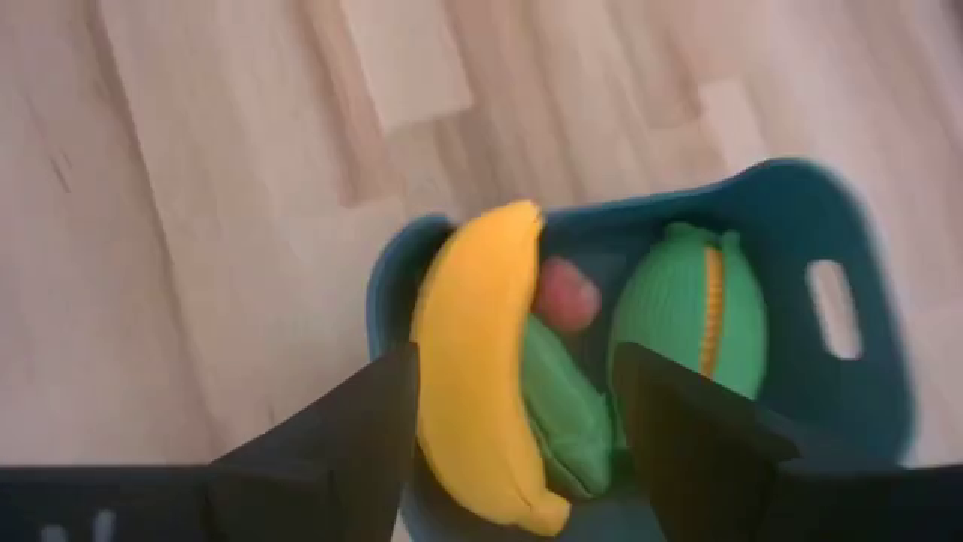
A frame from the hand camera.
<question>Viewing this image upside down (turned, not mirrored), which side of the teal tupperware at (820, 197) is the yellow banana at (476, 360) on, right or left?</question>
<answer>right</answer>
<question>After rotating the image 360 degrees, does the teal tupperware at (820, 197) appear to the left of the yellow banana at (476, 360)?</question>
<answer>no</answer>
